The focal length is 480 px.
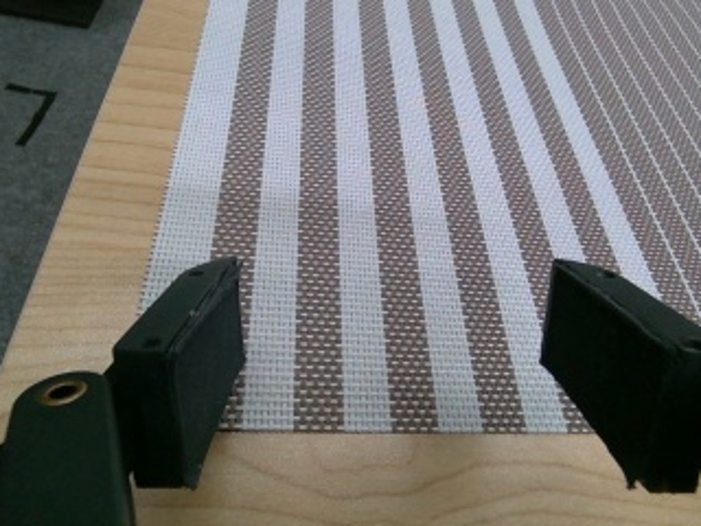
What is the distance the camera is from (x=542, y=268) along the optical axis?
14.6 cm

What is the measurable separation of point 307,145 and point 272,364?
0.07 meters

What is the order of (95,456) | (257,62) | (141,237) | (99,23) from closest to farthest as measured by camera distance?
(95,456) → (141,237) → (257,62) → (99,23)

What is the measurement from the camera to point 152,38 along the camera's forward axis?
0.17 meters

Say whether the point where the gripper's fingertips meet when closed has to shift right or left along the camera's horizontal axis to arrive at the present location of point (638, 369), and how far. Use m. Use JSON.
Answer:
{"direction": "right", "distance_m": 0.034}

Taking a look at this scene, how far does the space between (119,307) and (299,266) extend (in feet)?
0.15

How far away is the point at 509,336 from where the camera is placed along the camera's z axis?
13.1 centimetres

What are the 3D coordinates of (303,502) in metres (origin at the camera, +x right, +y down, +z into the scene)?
(-0.010, 0.051, 0.100)

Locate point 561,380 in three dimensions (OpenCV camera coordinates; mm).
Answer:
(42, 23, 93)

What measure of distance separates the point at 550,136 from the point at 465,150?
3.9cm

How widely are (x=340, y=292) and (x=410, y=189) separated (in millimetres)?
46

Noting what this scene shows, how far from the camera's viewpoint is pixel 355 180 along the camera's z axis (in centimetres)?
15.1

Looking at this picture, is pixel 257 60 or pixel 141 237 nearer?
pixel 141 237

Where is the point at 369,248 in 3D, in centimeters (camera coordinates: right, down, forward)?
(0.5, -0.4, 13.8)

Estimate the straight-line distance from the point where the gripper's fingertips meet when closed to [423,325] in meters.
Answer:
0.02

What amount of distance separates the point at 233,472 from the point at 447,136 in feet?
0.42

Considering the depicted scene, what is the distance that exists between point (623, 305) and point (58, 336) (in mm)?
116

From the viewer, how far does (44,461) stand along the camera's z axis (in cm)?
5.3

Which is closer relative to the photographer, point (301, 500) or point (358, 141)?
point (301, 500)

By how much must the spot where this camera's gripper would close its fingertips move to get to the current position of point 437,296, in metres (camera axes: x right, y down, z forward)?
(0.014, 0.002, 0.020)

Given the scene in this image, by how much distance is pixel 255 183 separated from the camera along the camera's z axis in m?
0.14

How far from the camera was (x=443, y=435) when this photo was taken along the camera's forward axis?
11.3 centimetres

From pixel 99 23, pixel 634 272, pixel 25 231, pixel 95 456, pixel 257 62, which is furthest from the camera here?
pixel 99 23

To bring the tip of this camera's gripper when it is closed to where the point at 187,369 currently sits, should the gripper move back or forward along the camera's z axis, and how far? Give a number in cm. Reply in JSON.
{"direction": "back", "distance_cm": 4.4}

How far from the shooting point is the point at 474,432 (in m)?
0.12

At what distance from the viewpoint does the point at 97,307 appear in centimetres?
11.4

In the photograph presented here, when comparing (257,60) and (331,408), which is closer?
(331,408)
